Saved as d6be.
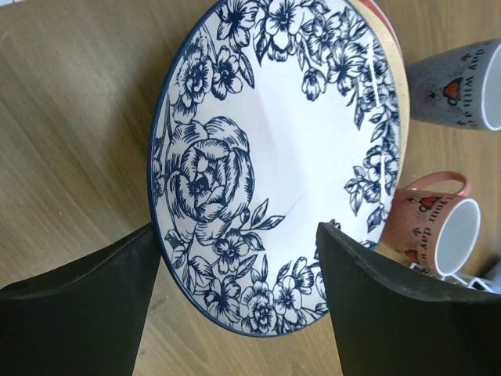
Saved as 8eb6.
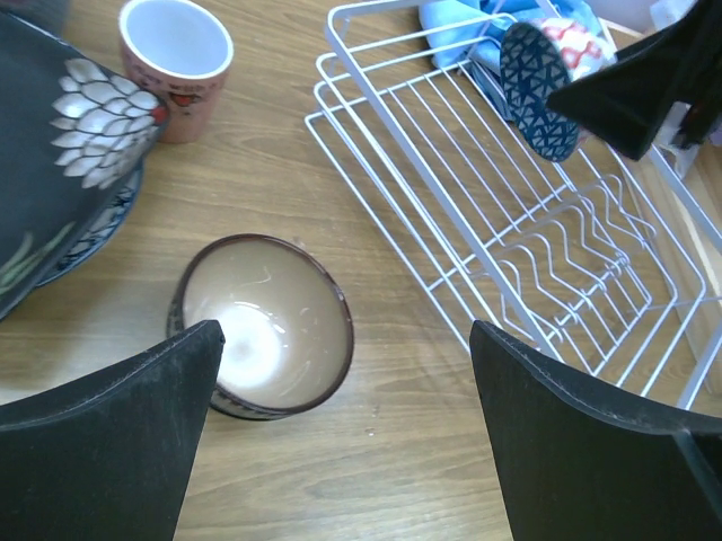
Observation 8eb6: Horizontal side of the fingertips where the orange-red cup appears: left
